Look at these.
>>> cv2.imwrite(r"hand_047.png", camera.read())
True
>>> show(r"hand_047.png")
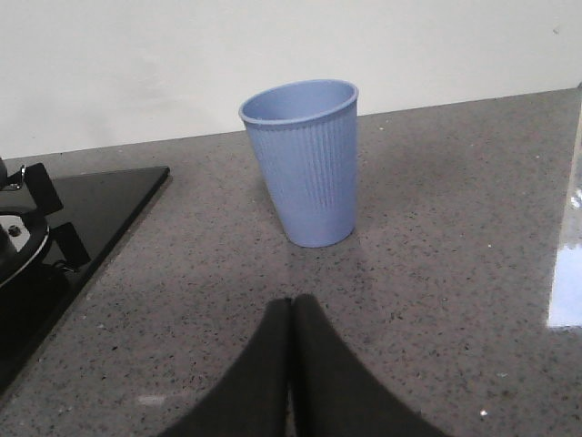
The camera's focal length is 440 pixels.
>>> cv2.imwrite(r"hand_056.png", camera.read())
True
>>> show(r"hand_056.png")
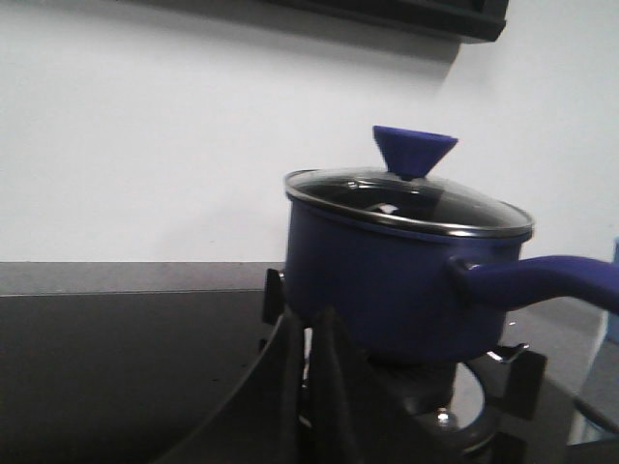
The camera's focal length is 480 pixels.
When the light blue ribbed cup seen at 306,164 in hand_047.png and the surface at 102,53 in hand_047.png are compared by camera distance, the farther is the surface at 102,53 in hand_047.png.
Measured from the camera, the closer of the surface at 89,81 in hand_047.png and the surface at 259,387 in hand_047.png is the surface at 259,387 in hand_047.png.
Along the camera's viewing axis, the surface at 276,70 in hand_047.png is 20.8 in out.
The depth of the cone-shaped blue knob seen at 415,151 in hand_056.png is 12.6 in.
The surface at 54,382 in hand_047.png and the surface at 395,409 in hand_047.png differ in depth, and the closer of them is the surface at 395,409 in hand_047.png.
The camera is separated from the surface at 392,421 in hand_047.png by 2.5 in.
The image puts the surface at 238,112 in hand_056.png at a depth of 21.2 in.
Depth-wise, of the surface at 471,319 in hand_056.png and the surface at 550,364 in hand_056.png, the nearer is the surface at 471,319 in hand_056.png.
